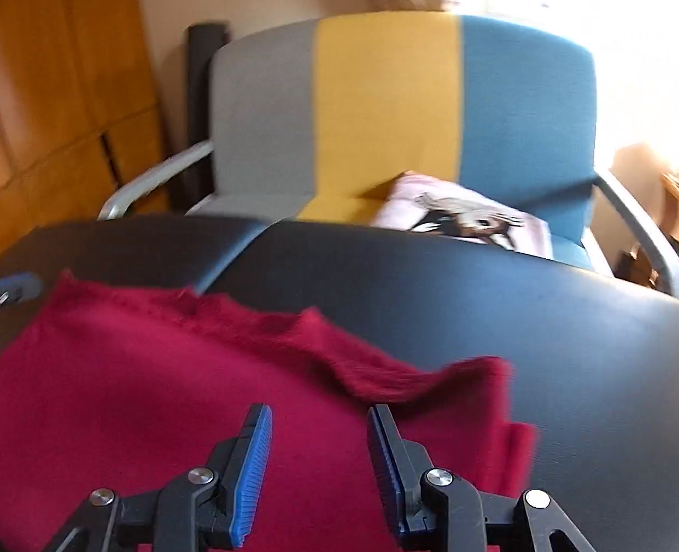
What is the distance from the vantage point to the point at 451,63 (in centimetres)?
66.1

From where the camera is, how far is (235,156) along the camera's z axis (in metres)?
0.962

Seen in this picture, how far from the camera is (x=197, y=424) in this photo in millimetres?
179

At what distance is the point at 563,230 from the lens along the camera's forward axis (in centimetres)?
70.5

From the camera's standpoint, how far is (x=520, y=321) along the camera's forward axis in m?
0.255

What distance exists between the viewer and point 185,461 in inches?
6.28

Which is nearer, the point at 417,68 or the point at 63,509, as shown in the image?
the point at 63,509

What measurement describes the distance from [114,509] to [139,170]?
1434 millimetres

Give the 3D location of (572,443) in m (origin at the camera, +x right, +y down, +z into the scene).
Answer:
(0.159, 0.103, 0.163)

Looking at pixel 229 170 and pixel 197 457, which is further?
pixel 229 170

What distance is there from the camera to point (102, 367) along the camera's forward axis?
209mm

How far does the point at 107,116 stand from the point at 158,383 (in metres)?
1.262

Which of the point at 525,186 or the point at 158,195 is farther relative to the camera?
the point at 158,195

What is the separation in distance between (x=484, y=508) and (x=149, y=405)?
20.7cm

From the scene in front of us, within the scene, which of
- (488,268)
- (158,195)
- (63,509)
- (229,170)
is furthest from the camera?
(158,195)

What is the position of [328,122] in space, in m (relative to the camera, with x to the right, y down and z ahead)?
(-0.023, -0.412, 0.830)

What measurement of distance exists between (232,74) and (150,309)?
2.900 ft

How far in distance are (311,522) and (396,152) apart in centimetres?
81.9

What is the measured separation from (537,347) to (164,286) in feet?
1.185

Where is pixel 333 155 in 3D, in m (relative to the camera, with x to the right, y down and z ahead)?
(-0.013, -0.328, 0.870)

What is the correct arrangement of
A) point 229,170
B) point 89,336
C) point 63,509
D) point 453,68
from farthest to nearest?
point 229,170 → point 453,68 → point 89,336 → point 63,509

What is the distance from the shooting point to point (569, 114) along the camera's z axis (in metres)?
0.596

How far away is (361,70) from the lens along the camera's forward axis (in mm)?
740
